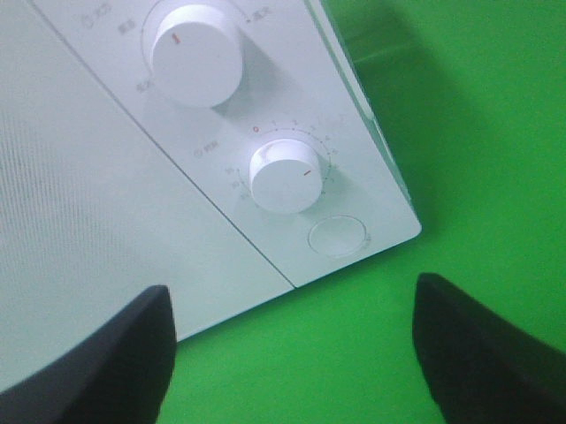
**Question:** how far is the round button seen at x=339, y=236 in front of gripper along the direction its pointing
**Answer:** The round button seen at x=339, y=236 is 13.9 cm ahead.

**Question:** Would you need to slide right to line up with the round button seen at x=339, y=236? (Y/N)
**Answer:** Y

